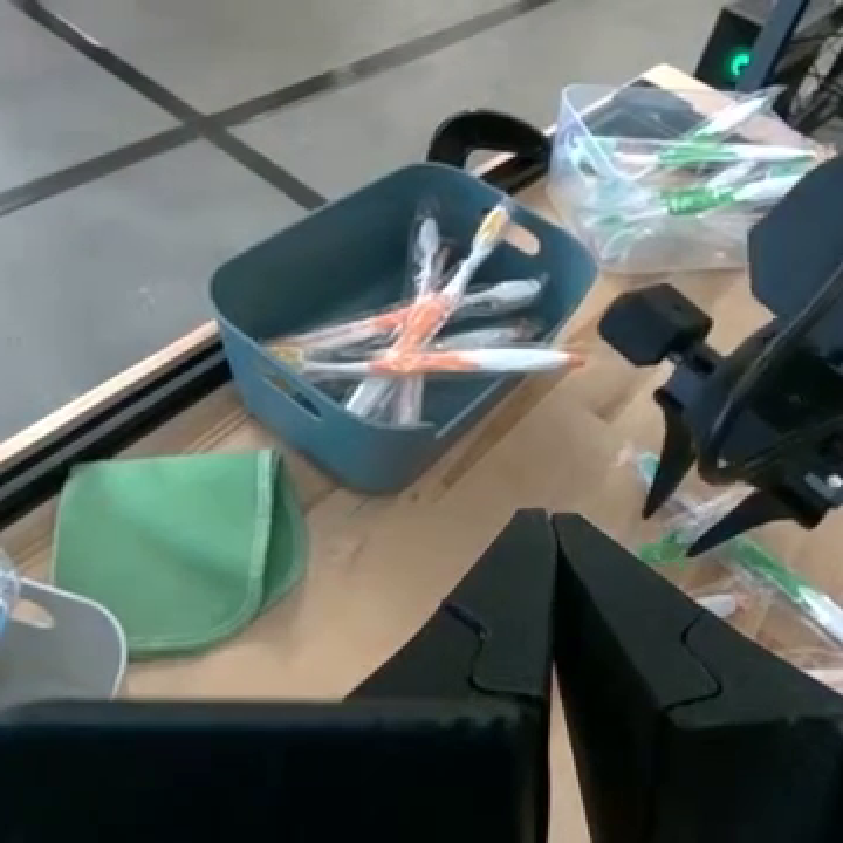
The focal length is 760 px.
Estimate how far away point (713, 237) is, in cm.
59.4
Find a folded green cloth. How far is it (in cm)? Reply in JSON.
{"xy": [169, 539], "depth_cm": 35.5}
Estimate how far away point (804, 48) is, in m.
1.899
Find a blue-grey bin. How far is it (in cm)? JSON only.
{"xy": [310, 420], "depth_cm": 37.5}
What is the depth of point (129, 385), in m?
0.403
